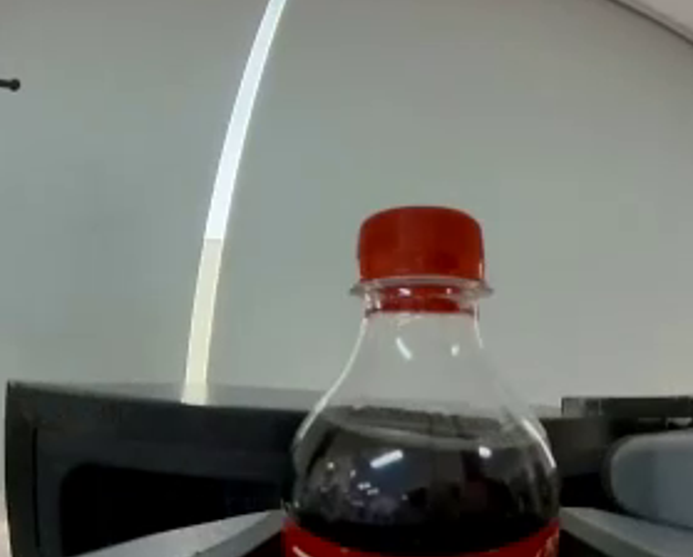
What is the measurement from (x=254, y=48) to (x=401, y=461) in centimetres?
108.4

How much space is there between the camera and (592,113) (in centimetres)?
93.7

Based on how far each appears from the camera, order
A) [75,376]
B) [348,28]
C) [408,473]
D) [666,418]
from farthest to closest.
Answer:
1. [348,28]
2. [75,376]
3. [666,418]
4. [408,473]

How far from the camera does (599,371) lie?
74.2 centimetres

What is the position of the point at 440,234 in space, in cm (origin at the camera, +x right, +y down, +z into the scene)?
(2.3, -1.1, 9.3)

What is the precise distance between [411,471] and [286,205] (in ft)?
2.56

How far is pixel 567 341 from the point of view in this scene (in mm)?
757

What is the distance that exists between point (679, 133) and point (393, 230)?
1496 millimetres

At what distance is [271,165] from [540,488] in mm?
845

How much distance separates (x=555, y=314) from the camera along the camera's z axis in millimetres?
772

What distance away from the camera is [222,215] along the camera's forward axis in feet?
2.62

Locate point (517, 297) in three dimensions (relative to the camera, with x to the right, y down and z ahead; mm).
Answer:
(380, 36, 779)

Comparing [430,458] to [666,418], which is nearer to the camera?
[430,458]

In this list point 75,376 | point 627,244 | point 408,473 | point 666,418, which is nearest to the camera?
point 408,473

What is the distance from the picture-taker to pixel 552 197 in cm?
85.0

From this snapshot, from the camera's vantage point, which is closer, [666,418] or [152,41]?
[666,418]

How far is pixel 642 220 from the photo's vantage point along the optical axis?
2.807 feet

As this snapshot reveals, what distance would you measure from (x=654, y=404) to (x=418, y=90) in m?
0.92

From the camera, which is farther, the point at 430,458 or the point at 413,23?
the point at 413,23

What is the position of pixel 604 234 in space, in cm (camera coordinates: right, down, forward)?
(66.2, -13.2, 83.5)

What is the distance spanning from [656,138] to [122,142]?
1.51 m

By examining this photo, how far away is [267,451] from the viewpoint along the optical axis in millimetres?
161

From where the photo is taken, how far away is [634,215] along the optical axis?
2.816 ft
